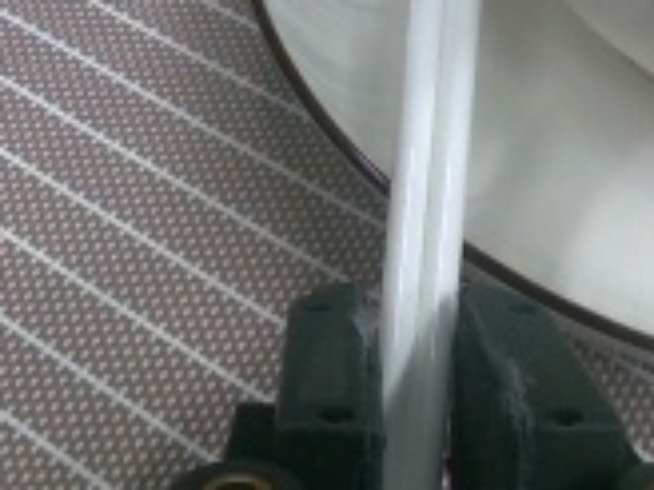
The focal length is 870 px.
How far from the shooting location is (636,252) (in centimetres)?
14.3

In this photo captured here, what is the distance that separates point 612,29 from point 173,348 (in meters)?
0.084

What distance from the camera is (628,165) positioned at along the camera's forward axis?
0.497ft

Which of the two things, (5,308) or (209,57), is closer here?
(5,308)

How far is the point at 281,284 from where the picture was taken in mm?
149

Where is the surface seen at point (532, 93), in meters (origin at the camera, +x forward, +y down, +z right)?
(0.159, -0.027, 0.037)

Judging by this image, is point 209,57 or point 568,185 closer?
point 568,185

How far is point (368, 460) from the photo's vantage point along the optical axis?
0.078m

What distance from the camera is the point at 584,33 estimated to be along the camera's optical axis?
0.541 feet

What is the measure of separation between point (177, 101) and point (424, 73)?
7.8 cm

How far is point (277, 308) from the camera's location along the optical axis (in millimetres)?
147

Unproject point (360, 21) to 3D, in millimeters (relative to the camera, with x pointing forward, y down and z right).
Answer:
(160, -40, 6)

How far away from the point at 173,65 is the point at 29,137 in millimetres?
31

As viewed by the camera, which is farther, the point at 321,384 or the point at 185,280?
the point at 185,280

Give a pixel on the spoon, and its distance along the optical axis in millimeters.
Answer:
(424, 229), 100 millimeters

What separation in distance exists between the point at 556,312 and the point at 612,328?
1.4 centimetres

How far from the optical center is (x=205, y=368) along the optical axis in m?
0.141

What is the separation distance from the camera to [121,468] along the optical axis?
0.436 ft
